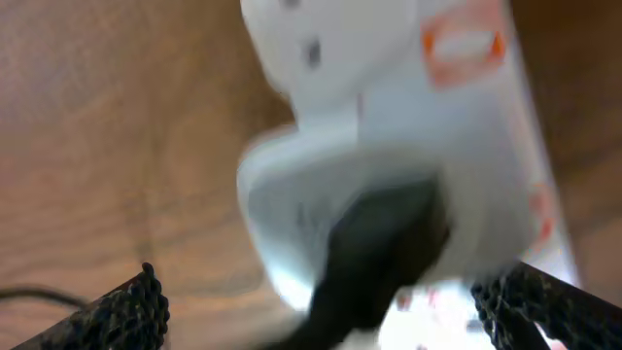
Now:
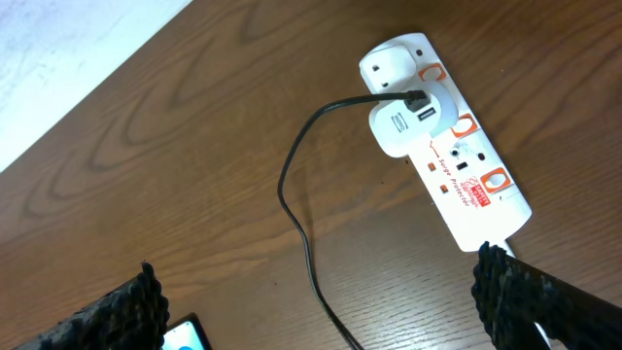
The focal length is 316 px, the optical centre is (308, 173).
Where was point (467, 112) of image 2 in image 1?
[533, 180]
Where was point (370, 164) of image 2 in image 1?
hidden
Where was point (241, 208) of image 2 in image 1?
[46, 239]
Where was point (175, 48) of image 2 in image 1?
out of view
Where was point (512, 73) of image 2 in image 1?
out of view
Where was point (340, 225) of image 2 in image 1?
[212, 312]
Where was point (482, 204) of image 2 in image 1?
out of view
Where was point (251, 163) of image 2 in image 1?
[49, 163]
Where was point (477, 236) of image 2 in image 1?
out of view
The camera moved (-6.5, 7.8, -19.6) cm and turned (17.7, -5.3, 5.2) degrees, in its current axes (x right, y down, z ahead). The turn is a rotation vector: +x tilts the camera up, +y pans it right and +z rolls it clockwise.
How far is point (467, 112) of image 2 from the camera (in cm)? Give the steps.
Same point in image 1: (533, 180)
Lens distortion: small
With the camera's turn undone = (533, 180) rotated by (-17.7, 5.3, -5.2) degrees = (597, 261)
Shift in y = 261 - 112 = 149 px
Pixels from centre = 261 - 173 = 88 px
Depth = (focal length · move down - pixels from centre · move ahead) / shift = (316 · 7.8 - 88 · (-19.6)) / 149 = (2464.8 - (-1724.8)) / 149 = 4189.6 / 149 = 28.1 cm
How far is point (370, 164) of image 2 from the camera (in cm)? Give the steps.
Same point in image 1: hidden, so can't triangulate
Depth by eye ≈ 33.3 cm
